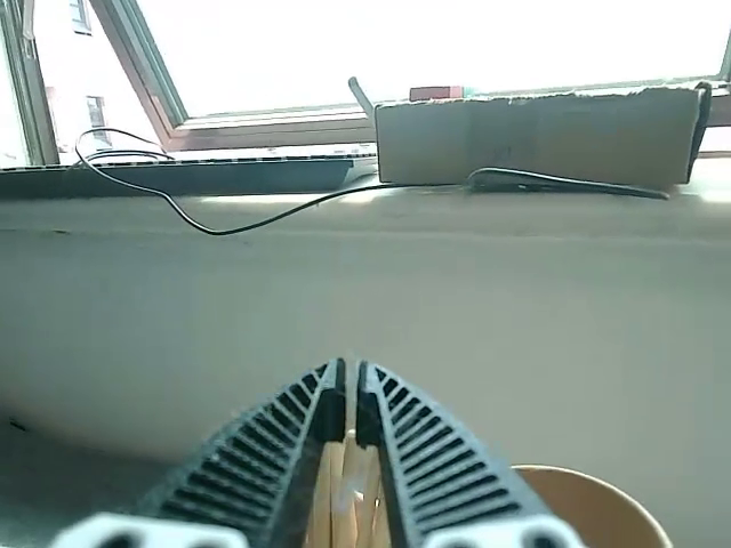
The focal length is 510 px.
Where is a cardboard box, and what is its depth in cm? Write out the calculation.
Location: (631, 137)
Edge pixels: (377, 138), (698, 138)
Apparent size = 698 - 377 = 321 px
Real size ≈ 17.7 cm
Distance from the camera = focal length · real size / apparent size = 510 · 17.7 / 321 = 28.1 cm
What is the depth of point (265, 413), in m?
0.103
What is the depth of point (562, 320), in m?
0.342
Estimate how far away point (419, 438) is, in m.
0.098
